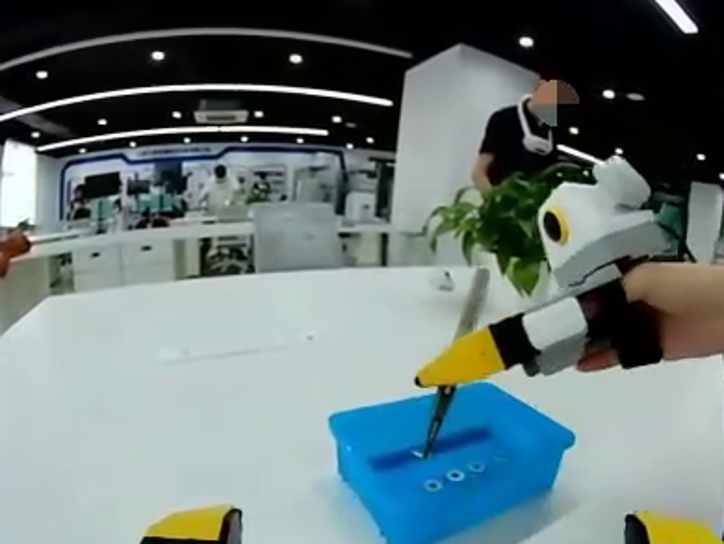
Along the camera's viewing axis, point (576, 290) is 8 inches out.
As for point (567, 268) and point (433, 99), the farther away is point (433, 99).
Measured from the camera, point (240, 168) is 194 inches away.
